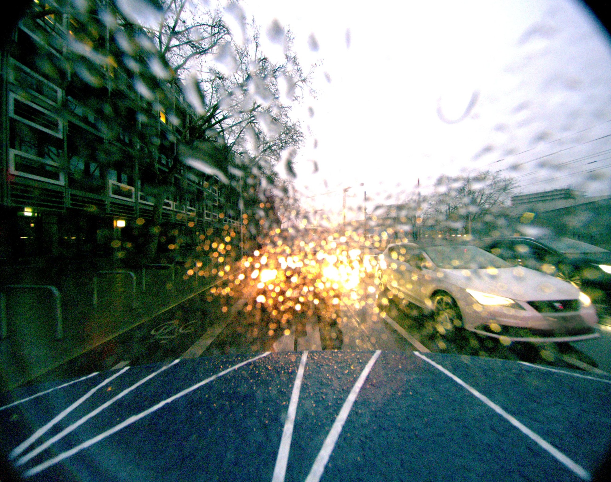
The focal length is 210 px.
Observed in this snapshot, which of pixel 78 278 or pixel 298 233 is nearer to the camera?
pixel 298 233

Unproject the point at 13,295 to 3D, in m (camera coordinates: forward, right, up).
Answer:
(6.34, -8.67, -1.55)

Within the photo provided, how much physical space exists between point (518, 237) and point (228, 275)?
54700 mm

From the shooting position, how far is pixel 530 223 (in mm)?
39425

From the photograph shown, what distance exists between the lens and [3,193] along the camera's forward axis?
9060mm

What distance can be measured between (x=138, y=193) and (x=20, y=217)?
651 centimetres

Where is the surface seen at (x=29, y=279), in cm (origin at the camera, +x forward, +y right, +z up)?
(864, -1116, -145)

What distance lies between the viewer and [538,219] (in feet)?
124

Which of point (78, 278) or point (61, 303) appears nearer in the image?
point (61, 303)

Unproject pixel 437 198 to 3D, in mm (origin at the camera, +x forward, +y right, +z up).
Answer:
(57969, 35460, 12276)

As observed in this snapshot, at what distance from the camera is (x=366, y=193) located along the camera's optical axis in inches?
1503

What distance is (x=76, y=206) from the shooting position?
517 inches

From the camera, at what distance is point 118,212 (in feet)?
53.0

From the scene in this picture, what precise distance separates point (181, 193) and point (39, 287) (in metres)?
20.1

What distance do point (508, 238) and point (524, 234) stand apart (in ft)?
10.5

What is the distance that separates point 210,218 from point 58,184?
63.6ft

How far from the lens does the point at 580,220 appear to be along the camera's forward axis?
32030 millimetres

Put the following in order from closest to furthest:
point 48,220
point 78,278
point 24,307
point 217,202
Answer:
point 24,307
point 78,278
point 48,220
point 217,202

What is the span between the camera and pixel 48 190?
10.8 meters

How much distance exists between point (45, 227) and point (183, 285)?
51.0 feet

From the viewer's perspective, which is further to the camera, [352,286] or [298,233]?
[352,286]

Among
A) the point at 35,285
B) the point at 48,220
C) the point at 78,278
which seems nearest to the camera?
the point at 35,285

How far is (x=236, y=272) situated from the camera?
37.5 feet
